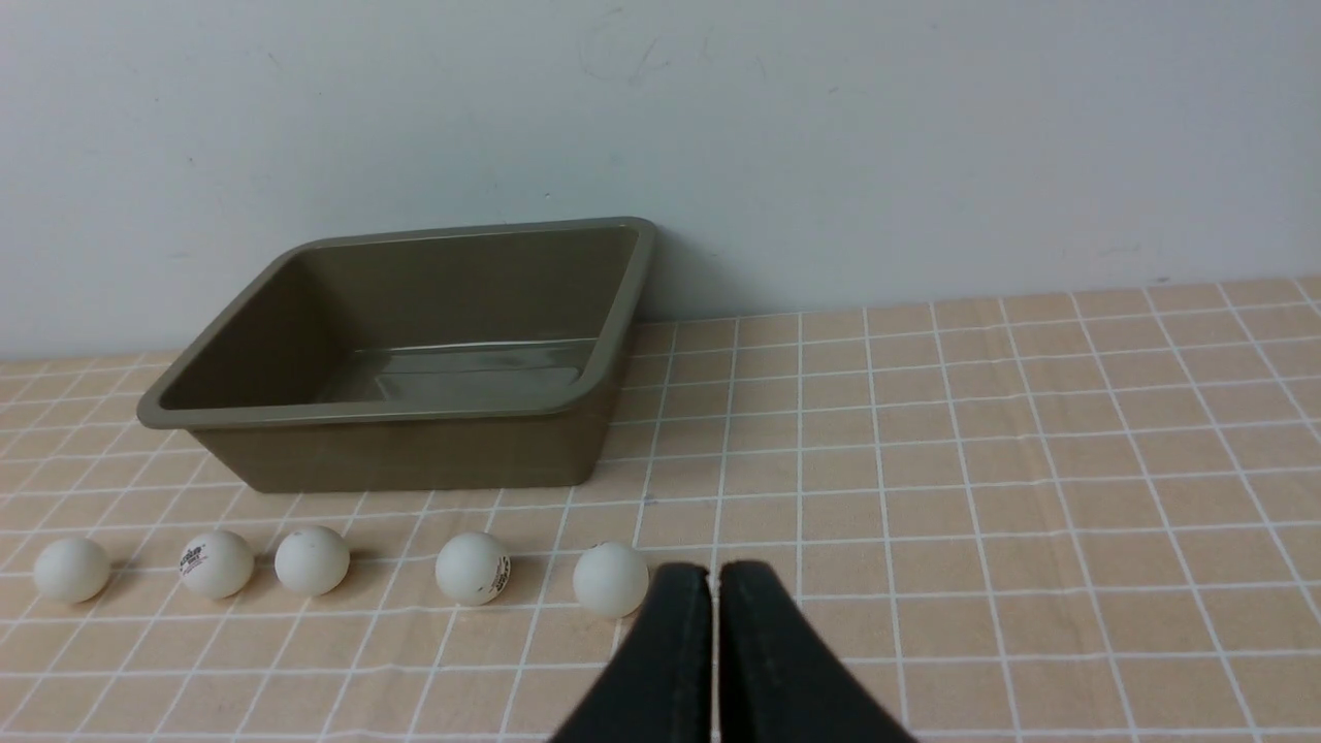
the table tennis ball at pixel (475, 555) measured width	0.039 m
